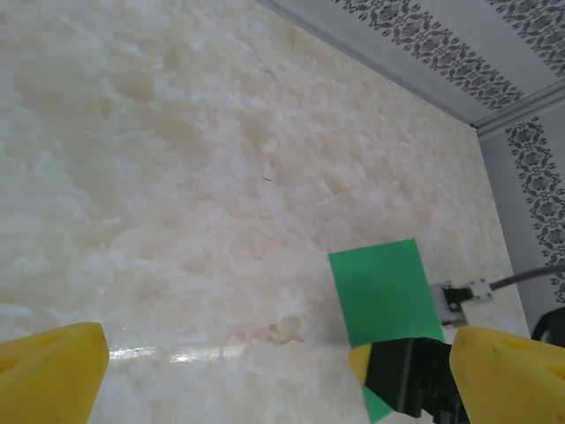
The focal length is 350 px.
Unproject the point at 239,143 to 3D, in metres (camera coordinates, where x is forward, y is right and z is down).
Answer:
(0.375, -0.040, -0.077)

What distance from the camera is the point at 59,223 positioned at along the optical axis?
10.00 inches

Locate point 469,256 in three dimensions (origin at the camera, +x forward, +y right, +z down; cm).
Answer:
(60.9, 34.0, 7.3)

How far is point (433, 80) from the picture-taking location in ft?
2.237

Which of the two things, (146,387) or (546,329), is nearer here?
(546,329)

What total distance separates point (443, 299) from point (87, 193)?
329 millimetres

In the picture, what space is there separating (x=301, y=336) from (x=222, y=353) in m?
0.089

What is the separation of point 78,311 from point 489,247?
698 millimetres

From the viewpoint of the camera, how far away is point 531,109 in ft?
2.414

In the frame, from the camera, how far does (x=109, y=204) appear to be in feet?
0.913

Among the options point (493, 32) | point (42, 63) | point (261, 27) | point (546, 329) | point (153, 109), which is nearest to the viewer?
point (546, 329)

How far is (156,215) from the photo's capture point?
0.981 feet

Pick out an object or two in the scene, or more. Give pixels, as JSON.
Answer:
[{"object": "sheet", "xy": [380, 291]}]

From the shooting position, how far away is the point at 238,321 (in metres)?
0.316

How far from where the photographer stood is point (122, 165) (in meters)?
0.293

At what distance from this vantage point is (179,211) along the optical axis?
0.312 m

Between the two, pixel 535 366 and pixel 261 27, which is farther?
pixel 261 27

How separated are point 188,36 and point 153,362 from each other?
1.075 ft
